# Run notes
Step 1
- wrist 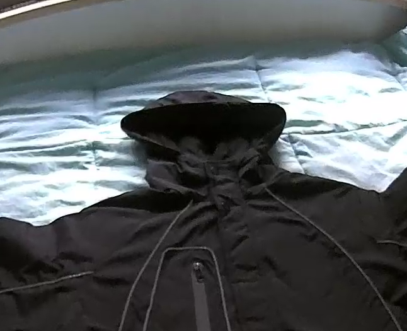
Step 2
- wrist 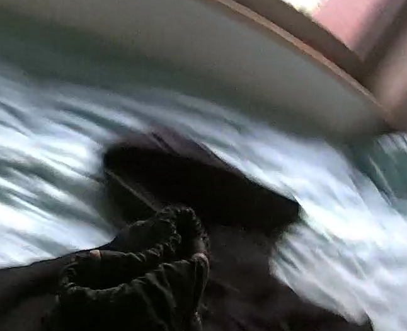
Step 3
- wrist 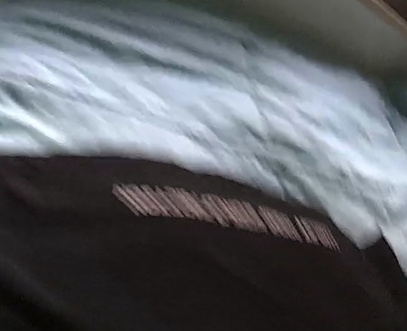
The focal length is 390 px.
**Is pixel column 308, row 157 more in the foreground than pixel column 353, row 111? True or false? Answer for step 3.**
True.

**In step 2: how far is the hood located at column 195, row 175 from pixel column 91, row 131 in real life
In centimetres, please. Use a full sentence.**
Pixel column 91, row 131 and the hood located at column 195, row 175 sit about 18.3 centimeters from each other.

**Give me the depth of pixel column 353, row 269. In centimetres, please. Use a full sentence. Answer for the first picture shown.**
Looking through the camera, pixel column 353, row 269 is about 46.8 centimeters away.

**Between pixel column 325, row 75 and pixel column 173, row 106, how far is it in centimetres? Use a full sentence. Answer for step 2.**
A straight line from pixel column 173, row 106 to pixel column 325, row 75 would be 37.4 centimeters long.

